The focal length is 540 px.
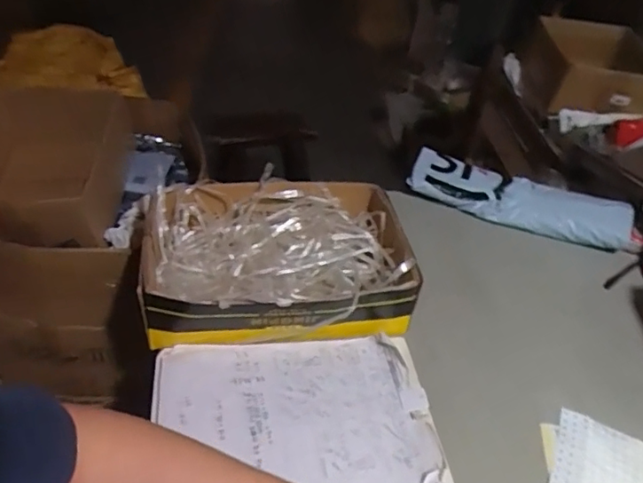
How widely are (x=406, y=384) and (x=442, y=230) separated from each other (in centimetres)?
38.6

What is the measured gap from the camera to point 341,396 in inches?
26.17

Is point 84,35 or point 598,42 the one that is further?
point 84,35

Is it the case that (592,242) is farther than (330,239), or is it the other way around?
(592,242)

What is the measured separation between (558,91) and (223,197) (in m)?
0.854

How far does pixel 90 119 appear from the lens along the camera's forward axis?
1102 millimetres

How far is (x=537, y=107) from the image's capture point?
133.7 centimetres

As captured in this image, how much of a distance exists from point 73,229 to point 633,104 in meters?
1.216

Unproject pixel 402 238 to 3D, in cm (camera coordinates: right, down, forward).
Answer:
(11.0, -0.4, 74.7)

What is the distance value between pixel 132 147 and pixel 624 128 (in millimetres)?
1014

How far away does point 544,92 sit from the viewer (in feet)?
4.295

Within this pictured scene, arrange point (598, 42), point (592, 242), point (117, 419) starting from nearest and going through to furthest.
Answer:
point (117, 419), point (592, 242), point (598, 42)

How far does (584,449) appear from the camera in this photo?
2.125 ft

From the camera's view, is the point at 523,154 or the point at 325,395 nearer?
the point at 325,395

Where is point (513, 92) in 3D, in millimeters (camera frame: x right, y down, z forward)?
(508, -394, 1452)

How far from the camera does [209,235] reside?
30.92 inches

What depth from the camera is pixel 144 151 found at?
1.136m

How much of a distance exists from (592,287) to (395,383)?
1.322 ft

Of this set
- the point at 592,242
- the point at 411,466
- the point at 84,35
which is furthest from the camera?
the point at 84,35

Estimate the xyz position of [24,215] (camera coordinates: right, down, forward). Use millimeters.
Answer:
(-466, -41, 841)

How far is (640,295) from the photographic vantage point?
2.838ft

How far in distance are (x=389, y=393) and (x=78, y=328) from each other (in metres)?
0.530

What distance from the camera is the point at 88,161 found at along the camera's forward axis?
1091mm
